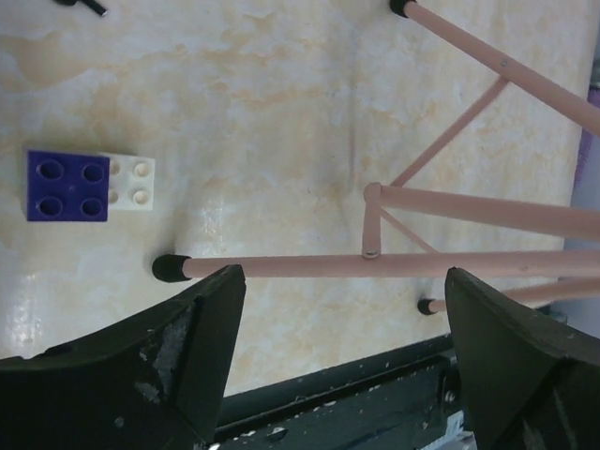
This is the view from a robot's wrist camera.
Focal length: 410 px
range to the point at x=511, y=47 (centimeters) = 50.8
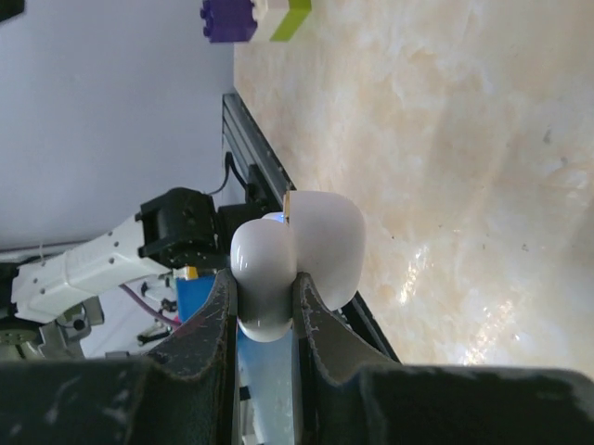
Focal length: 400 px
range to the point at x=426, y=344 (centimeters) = 24.7
